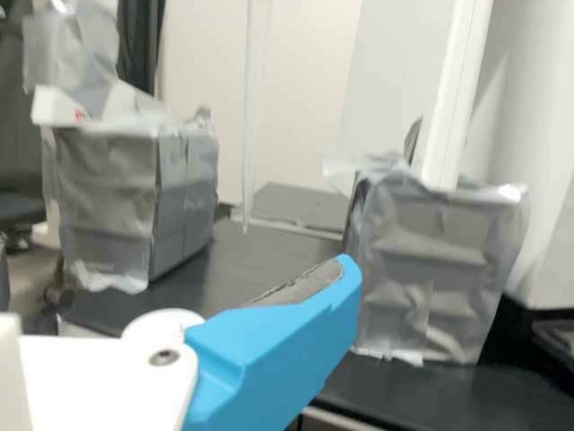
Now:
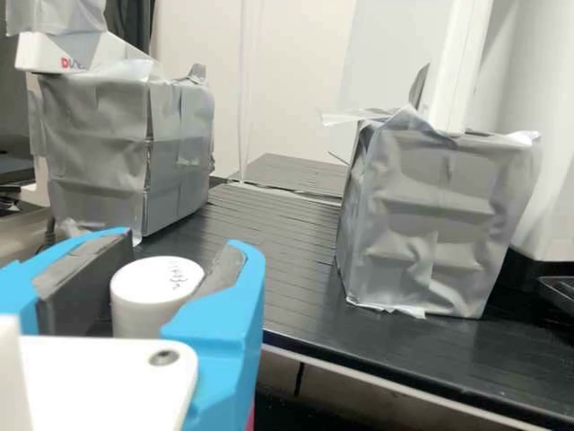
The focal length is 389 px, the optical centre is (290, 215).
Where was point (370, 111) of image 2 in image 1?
[368, 158]
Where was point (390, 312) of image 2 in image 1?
[389, 360]
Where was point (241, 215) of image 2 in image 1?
[244, 252]
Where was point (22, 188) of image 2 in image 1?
[33, 227]
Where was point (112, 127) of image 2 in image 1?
[123, 175]
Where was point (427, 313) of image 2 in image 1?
[425, 360]
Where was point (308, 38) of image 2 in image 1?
[310, 69]
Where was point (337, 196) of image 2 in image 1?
[338, 229]
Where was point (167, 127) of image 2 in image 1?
[174, 173]
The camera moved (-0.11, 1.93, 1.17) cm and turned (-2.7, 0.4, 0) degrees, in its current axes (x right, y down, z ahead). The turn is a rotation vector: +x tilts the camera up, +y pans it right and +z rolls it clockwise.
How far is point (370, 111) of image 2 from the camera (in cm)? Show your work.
Same point in image 1: (368, 158)
Lens distortion: small
Corrected for the turn = (368, 158) rotated by (2.7, -0.4, 0) degrees = (366, 139)
Parallax in y = 139 − 111 = 28 px
Pixels from centre = 139 − 215 = -76 px
Depth = (focal length × move down − pixels from centre × move ahead) / parallax = (389 × 1.93 − (-76) × 1.17) / 28 = (750.77 − (-88.92)) / 28 = 839.69 / 28 = 30.0 cm
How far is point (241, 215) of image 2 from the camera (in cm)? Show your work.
Same point in image 1: (244, 252)
Lens distortion: small
Corrected for the turn = (244, 252) rotated by (2.7, -0.4, 0) degrees = (241, 234)
Parallax in y = 234 − 215 = 19 px
Pixels from centre = 234 − 215 = 19 px
Depth = (focal length × move down − pixels from centre × move ahead) / parallax = (389 × 1.93 − 19 × 1.17) / 19 = (750.77 − 22.23) / 19 = 728.54 / 19 = 38.3 cm
